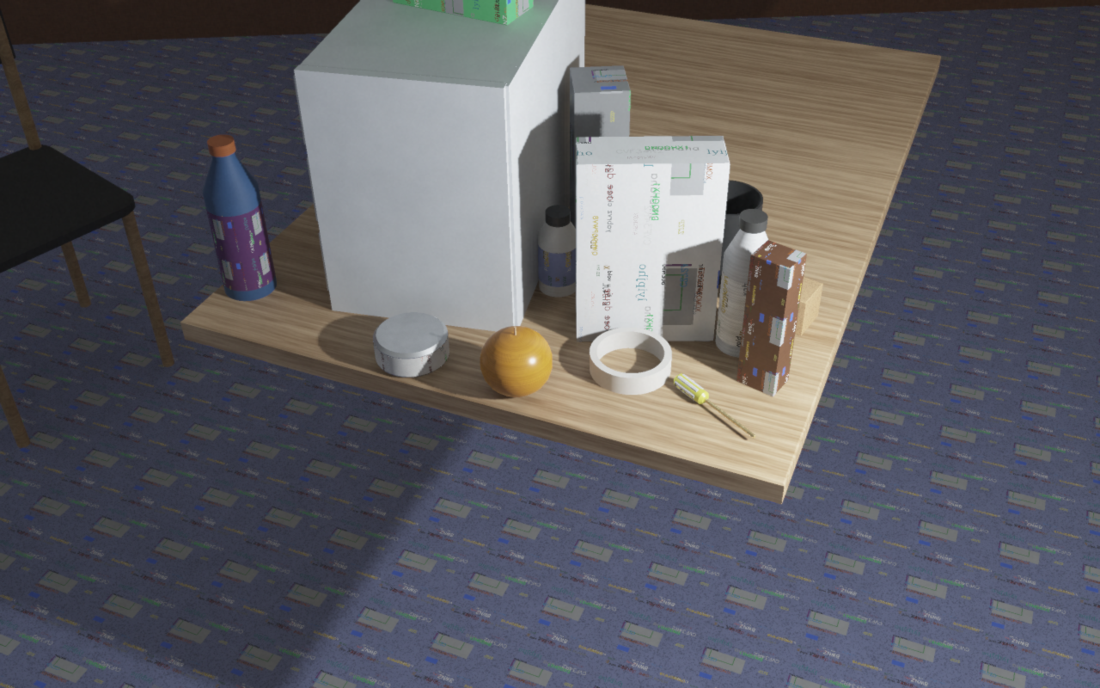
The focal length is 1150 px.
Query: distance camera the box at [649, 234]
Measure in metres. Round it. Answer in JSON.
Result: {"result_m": 1.3}
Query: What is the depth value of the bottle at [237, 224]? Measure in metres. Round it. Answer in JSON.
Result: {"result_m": 1.3}
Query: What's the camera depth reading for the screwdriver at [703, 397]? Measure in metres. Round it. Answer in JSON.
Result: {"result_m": 1.2}
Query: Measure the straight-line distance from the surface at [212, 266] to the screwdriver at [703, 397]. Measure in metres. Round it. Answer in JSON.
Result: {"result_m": 2.2}
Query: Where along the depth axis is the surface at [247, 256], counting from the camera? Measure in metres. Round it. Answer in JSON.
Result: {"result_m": 1.4}
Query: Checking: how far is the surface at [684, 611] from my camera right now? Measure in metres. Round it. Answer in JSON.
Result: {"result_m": 2.2}
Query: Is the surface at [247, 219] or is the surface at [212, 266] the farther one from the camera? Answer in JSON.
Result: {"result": "surface at [212, 266]"}
